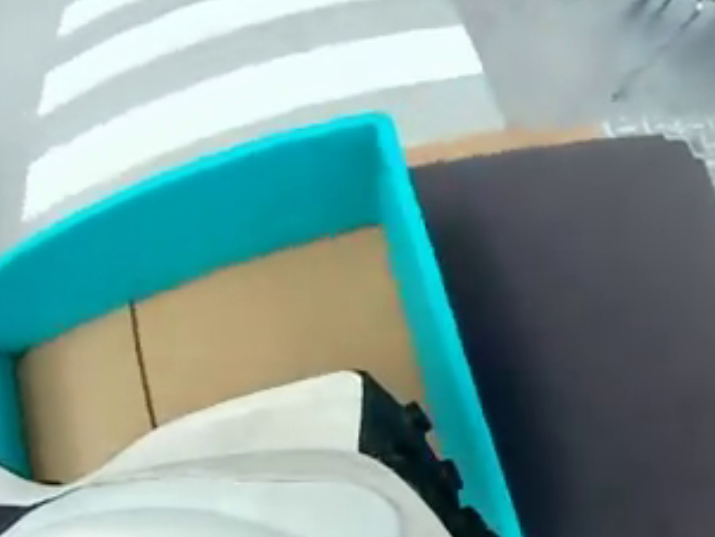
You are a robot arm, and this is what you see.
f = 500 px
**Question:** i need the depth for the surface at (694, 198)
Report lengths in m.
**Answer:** 0.392

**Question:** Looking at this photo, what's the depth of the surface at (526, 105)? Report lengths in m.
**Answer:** 1.364

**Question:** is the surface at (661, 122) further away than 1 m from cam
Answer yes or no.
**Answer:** yes

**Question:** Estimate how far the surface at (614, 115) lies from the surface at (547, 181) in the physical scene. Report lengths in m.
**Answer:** 1.185

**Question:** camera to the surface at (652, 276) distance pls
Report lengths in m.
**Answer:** 0.369

